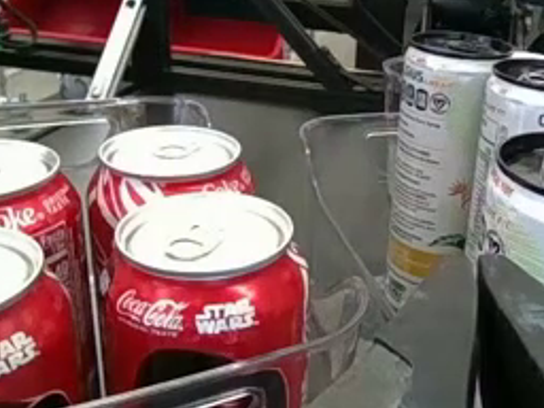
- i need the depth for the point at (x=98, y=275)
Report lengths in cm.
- It's about 26.7cm away.
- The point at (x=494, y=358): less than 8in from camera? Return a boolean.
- true
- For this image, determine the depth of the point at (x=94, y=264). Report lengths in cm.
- Looks like 27.2cm.
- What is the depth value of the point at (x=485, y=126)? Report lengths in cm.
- That's 28.4cm.
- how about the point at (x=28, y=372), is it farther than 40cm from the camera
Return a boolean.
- false
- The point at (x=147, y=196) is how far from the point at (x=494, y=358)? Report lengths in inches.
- About 7.6in.
